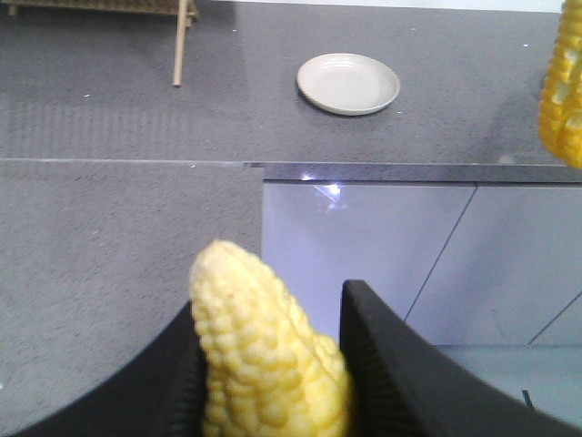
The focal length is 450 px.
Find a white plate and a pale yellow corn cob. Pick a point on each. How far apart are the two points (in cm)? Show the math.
White plate: at (346, 84), depth ≈ 92.1 cm
Pale yellow corn cob: at (279, 381), depth ≈ 8.6 cm
Difference in the image plane ≈ 30.1 cm
Depth difference = 92.1 - 8.6 = 83.5 cm
Distance = √(difference in the image plane² + depth difference²) = √(30.1² + 83.5²) = 88.8 cm
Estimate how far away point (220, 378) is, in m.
0.091
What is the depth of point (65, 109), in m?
0.819
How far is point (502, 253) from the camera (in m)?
0.991
